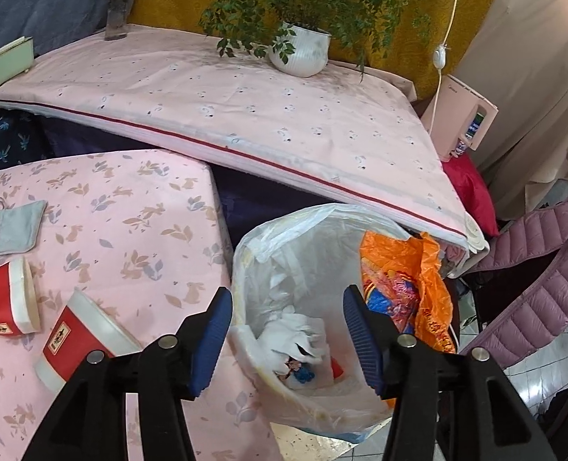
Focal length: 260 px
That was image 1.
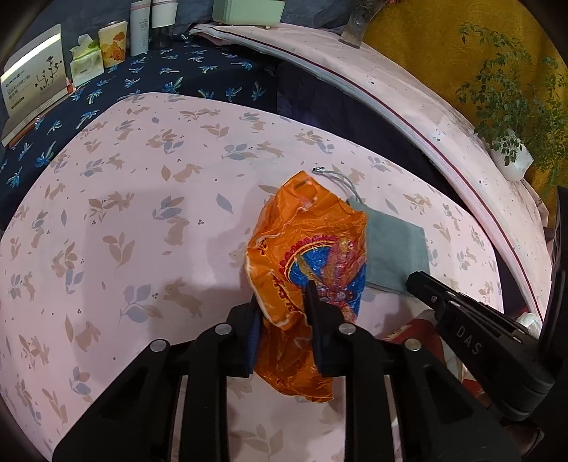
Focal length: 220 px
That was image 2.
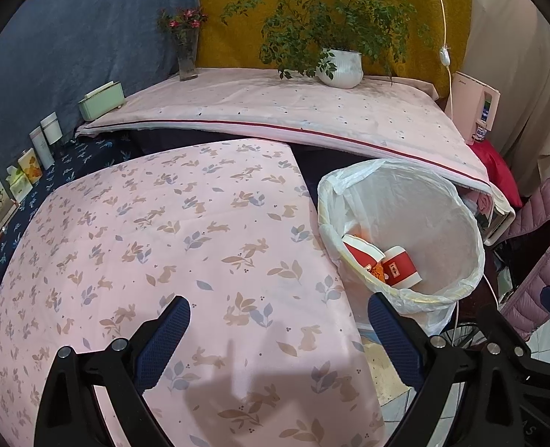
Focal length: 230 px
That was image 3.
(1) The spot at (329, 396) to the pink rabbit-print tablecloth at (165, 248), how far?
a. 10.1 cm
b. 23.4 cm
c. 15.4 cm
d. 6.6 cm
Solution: b.
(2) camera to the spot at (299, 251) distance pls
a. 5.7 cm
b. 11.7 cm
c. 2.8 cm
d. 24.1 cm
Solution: d.
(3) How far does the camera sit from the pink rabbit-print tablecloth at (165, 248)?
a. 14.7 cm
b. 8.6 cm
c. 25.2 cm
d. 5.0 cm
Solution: c.
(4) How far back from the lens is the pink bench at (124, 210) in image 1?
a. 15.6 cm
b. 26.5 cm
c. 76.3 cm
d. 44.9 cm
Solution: b.
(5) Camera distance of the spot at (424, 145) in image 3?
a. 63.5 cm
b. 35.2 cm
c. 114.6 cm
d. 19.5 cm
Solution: b.
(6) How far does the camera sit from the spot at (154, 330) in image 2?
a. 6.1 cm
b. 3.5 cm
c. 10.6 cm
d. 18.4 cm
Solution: c.
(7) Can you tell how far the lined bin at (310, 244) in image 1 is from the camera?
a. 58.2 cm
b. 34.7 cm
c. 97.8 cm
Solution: b.
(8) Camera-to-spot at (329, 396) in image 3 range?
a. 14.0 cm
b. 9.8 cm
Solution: a.
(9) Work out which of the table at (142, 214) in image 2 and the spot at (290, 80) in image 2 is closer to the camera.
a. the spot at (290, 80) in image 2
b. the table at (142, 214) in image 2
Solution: b.
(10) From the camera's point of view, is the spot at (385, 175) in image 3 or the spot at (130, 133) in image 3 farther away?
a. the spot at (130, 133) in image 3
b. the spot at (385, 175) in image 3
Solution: a.
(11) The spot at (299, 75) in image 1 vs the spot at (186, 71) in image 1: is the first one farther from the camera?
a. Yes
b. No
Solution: a.
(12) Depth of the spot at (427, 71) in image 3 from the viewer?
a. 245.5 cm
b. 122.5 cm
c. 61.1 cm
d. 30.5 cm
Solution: c.
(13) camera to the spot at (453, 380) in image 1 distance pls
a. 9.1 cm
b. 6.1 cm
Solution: b.
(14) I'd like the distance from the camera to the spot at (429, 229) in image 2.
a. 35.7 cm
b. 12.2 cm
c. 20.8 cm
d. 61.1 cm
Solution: c.
